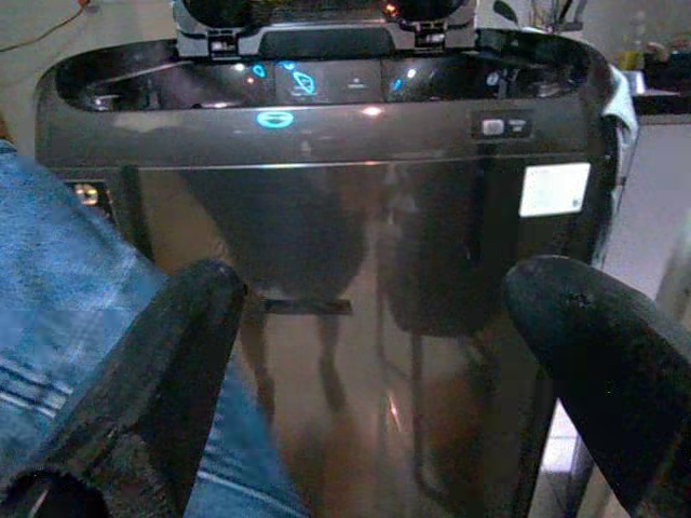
[request] Ranking the spot at [316, 58] and the spot at [560, 190] by distance from the camera, which comes out farther?
[reply] Looks like the spot at [316, 58].
[request] Find the distance between the spot at [668, 484] and the camera.
[reply] Somewhere near 63 millimetres.
[request] Which one is deeper in the image, the spot at [611, 292] or the spot at [52, 104]?
[reply] That's the spot at [52, 104].
[request] How far away from the viewer does the spot at [457, 133] sit?
[reply] The spot at [457, 133] sits about 346 millimetres away.
[request] What depth would a depth sensor at the camera report for the spot at [669, 356]?
[reply] 63 millimetres from the camera.
